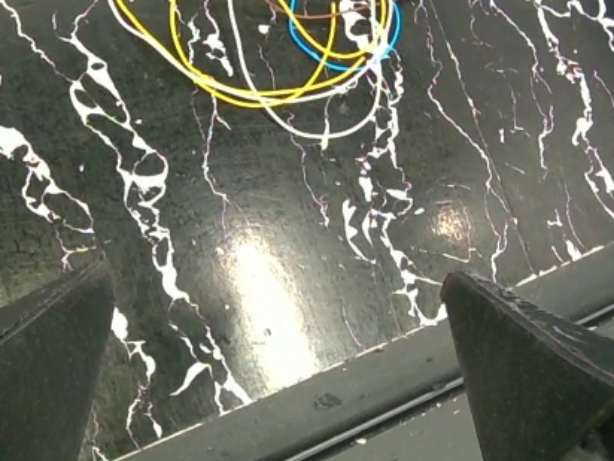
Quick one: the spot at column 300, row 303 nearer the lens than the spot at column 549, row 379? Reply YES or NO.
NO
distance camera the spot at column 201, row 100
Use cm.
32.2 cm
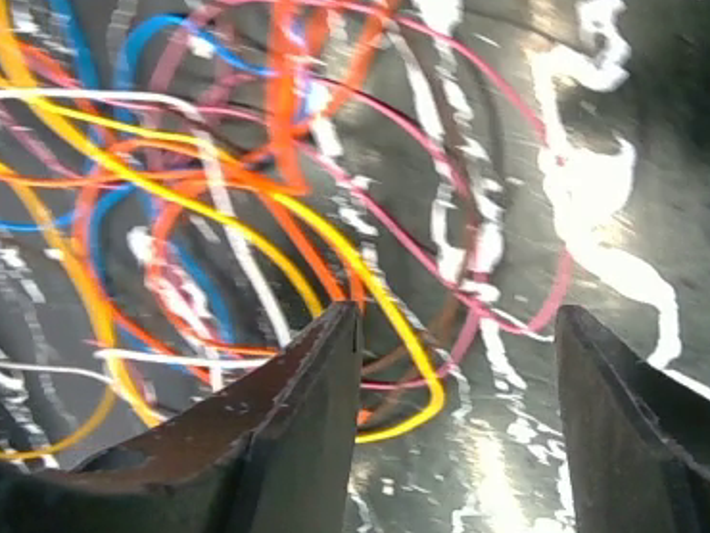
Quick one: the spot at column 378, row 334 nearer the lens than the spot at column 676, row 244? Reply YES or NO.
NO
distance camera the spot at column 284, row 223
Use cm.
24.3 cm
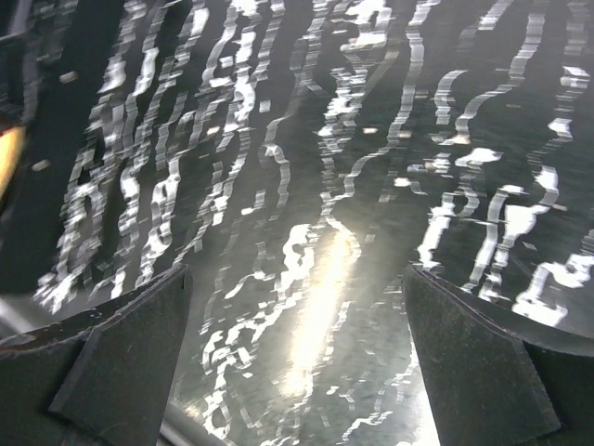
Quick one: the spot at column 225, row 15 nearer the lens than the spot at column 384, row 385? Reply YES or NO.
NO
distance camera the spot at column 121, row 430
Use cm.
9.1 cm
